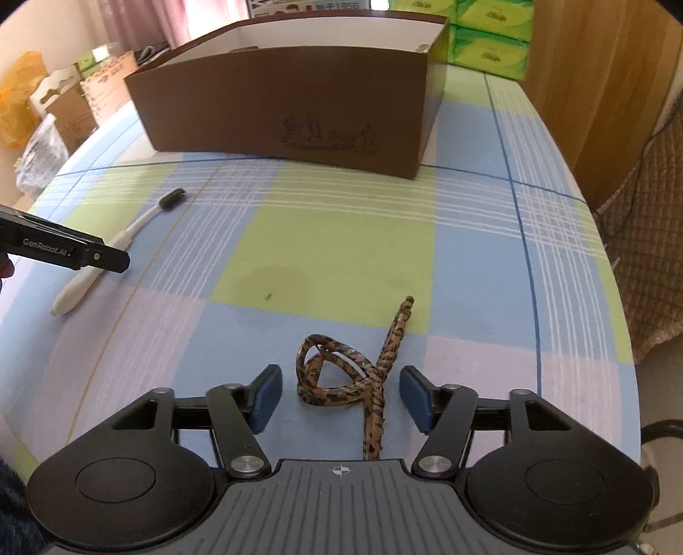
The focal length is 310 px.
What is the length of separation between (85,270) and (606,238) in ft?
3.28

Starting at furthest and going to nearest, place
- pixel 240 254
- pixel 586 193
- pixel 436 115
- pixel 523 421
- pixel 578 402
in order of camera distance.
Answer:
pixel 586 193 > pixel 436 115 > pixel 240 254 > pixel 578 402 > pixel 523 421

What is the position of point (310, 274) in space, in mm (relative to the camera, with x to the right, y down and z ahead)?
(-20, -14, 218)

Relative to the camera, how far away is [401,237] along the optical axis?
0.758 feet

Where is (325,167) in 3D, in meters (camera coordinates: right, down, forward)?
(-0.014, -0.121, 0.285)

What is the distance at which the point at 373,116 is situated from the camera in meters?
0.22

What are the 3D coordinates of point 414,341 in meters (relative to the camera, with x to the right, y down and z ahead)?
(0.044, 0.027, 0.186)

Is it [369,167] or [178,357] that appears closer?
[178,357]

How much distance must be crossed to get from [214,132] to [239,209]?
113 mm

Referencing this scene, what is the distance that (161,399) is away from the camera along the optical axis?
78 mm

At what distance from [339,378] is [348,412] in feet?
0.06

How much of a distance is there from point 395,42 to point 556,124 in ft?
1.61

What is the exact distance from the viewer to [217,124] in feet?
0.92

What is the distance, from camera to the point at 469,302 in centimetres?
19.7

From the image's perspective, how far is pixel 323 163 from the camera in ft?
0.94

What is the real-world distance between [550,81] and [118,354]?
2.814ft

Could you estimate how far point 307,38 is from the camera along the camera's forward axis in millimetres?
367

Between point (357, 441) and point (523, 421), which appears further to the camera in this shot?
point (357, 441)

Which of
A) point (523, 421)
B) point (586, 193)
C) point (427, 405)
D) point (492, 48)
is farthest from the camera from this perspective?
point (586, 193)

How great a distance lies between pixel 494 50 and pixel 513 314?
0.50 metres

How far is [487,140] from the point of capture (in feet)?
0.99

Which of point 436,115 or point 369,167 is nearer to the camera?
point 369,167

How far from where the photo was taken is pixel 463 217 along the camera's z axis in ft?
0.79
